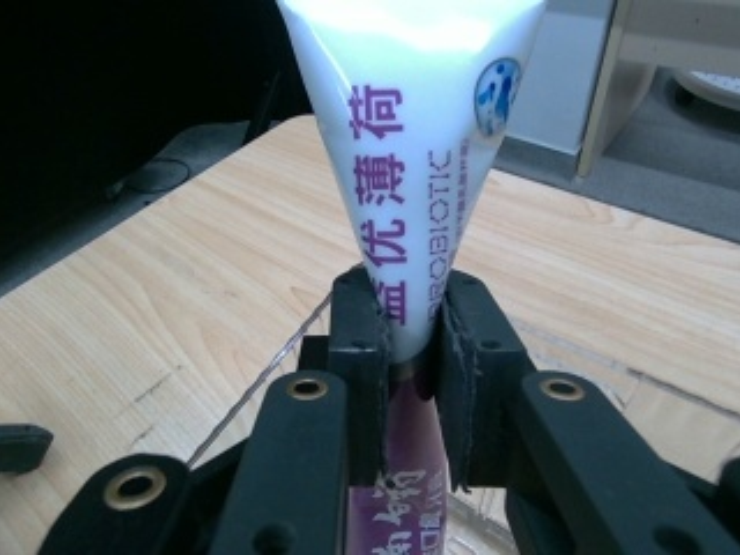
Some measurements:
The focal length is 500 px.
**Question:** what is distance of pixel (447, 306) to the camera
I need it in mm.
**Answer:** 92 millimeters

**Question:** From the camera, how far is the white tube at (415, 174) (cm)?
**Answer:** 7.5 centimeters

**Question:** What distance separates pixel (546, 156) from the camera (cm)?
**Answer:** 137.0 centimeters

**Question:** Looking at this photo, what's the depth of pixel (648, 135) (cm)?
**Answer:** 147.4 centimeters

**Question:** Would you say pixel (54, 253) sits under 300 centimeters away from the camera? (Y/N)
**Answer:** Y

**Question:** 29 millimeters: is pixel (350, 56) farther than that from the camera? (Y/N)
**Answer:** Y

